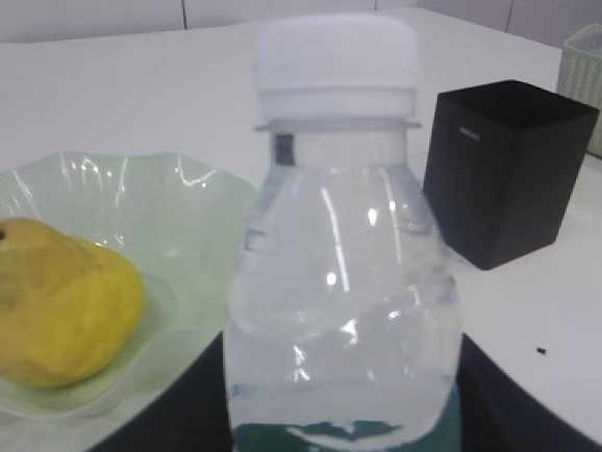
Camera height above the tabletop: 0.21 metres
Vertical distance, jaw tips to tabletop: 0.12 metres
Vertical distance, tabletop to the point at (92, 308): 0.05 metres
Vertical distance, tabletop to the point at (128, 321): 0.03 metres
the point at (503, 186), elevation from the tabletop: 0.06 metres
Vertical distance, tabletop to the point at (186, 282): 0.00 metres
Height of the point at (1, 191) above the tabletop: 0.05 metres
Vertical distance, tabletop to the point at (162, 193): 0.04 metres
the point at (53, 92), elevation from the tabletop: 0.00 metres
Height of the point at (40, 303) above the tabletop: 0.06 metres
